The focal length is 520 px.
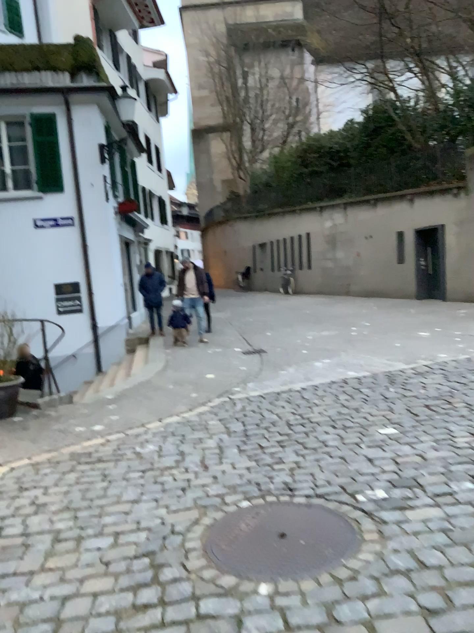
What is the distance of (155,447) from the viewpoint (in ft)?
13.4

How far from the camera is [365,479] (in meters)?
3.09

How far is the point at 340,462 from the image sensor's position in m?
3.42

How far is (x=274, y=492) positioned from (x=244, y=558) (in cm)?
73

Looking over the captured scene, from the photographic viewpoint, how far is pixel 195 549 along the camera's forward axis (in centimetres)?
242

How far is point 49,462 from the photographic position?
12.9 feet

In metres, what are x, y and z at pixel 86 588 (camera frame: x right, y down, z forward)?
(-0.63, 1.18, 2.20)

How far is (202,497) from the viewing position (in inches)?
118

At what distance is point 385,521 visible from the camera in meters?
2.54

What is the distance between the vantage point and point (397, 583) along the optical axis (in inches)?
79.7

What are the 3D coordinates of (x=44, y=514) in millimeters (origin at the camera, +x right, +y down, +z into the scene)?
(-1108, 1183, 3021)

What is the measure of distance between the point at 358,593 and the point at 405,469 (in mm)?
1334

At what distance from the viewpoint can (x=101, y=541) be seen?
261 cm

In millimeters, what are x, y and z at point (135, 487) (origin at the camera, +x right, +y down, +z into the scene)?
(-626, 1108, 3264)
